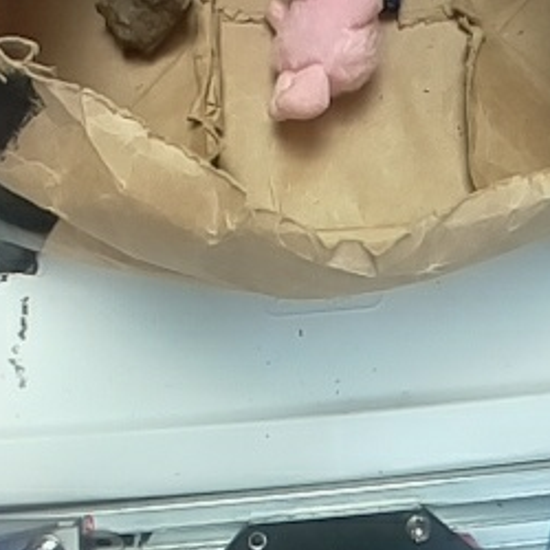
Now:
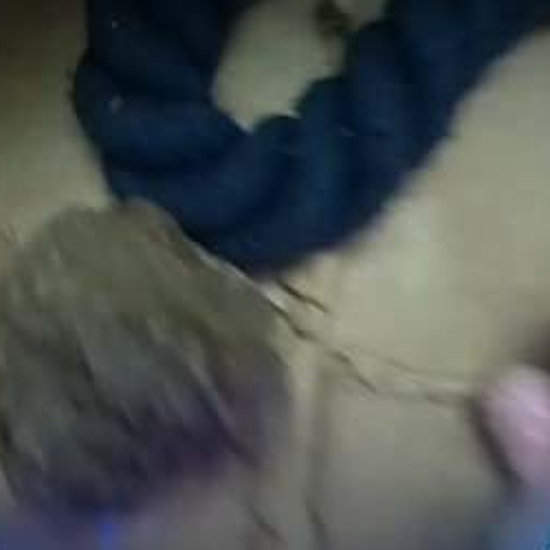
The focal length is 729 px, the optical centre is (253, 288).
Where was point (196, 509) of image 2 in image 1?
[176, 57]
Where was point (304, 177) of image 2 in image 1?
out of view
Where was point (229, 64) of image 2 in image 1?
out of view
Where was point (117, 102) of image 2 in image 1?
out of view
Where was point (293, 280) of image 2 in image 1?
out of view
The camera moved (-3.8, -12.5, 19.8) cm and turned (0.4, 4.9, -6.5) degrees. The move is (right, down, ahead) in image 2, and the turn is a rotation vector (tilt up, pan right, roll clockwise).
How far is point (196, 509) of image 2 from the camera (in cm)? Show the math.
Match in image 1: (176, 57)
Lens distortion: small
With the camera's turn undone = (176, 57) rotated by (-0.4, -4.9, 6.5) degrees = (139, 49)
Disparity in y = 49 - 509 = -460 px
Pixels from centre = 49 - 288 = -239 px
Depth = (focal length * move down - pixels from centre * move ahead) / disparity = (729 * (-12.5) - (-239) * 19.8) / (-460) = (-9112.5 - (-4732.2)) / (-460) = -4380.3 / (-460) = 9.5 cm
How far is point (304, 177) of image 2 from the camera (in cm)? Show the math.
Match in image 1: out of view, so can't triangulate
Depth ≈ 8.8 cm
